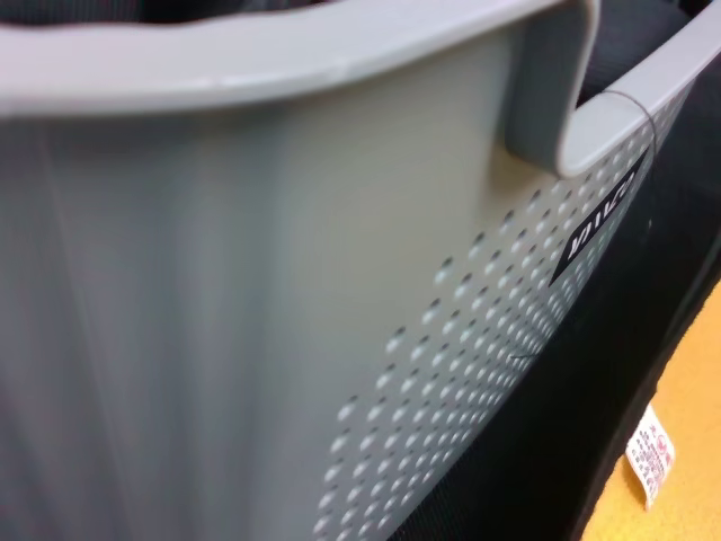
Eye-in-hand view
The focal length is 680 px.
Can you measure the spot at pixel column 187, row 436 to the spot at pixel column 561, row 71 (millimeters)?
Roughly 75 mm.

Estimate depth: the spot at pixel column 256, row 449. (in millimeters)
Depth: 108 mm.

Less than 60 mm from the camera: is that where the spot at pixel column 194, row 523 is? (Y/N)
N

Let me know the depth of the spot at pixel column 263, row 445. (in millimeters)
It's 109 mm away.

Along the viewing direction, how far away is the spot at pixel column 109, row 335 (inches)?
Maybe 3.1 in.

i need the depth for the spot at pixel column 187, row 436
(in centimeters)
It's about 9.6 cm away.

